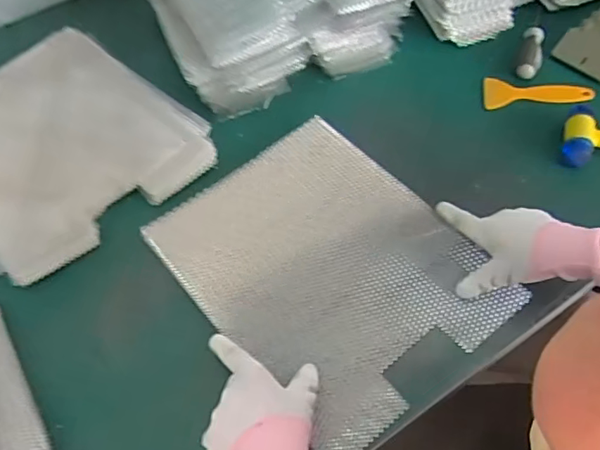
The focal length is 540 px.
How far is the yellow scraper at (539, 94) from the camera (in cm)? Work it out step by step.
Edges: (482, 94), (595, 94)
True size across the view ≈ 13.9 cm
Size in the image = 595 − 482 = 113 px
Distance from the camera = focal length × true size / size in the image = 540 × 13.9 / 113 = 66.4 cm
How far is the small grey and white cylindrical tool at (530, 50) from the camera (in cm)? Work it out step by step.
Edges: (537, 26), (525, 80)
True size across the view ≈ 7.1 cm
Size in the image = √((537 − 525)² + (80 − 26)²) = 55 px
Distance from the camera = focal length × true size / size in the image = 540 × 7.1 / 55 = 69.7 cm
